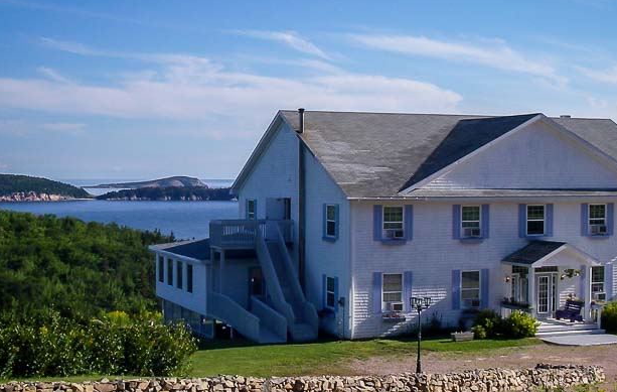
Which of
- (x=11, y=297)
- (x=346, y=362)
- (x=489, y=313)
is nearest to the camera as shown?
(x=346, y=362)

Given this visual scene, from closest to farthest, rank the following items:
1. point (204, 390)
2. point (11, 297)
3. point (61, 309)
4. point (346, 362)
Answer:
point (204, 390) < point (346, 362) < point (61, 309) < point (11, 297)

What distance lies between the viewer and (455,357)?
25.3 m

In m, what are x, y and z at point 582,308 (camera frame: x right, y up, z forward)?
(9.10, -3.74, 30.60)

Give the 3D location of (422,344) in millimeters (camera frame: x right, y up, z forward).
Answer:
(3399, -4422, 27629)

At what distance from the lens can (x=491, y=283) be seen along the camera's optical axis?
3078 cm

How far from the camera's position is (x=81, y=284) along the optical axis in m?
68.8

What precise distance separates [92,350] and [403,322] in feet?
39.2

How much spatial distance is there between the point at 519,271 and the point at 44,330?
16.5 meters

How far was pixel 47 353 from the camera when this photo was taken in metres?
19.5

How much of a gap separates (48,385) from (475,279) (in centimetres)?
1750

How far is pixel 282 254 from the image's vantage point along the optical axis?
3259 cm

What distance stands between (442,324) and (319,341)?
13.4 ft

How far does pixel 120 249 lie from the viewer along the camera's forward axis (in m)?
78.4

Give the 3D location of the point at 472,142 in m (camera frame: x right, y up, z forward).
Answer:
(5.61, 1.83, 31.77)

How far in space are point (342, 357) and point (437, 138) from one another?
11228mm

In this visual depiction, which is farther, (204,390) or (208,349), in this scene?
(208,349)

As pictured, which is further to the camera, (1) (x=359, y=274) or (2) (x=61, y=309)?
(2) (x=61, y=309)

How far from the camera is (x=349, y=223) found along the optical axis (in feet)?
94.8

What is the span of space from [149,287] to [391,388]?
58.9 m

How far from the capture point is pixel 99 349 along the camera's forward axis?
805 inches

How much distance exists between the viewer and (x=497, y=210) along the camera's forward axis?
30836 millimetres

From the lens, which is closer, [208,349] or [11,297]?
[208,349]
